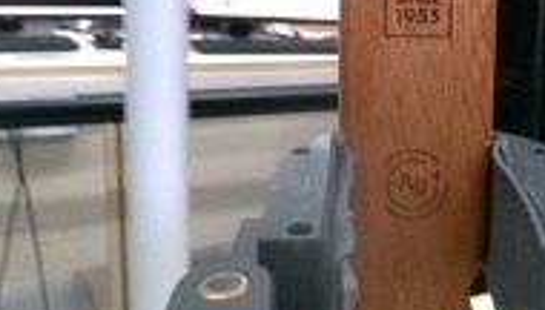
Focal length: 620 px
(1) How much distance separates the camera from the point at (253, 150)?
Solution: 1.73 metres.
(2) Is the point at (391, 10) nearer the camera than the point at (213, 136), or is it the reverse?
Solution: The point at (391, 10).
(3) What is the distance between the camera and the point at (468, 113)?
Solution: 0.10 metres.
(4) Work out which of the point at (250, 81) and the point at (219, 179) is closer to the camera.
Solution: The point at (250, 81).
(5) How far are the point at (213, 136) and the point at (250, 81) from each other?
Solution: 0.34 metres.
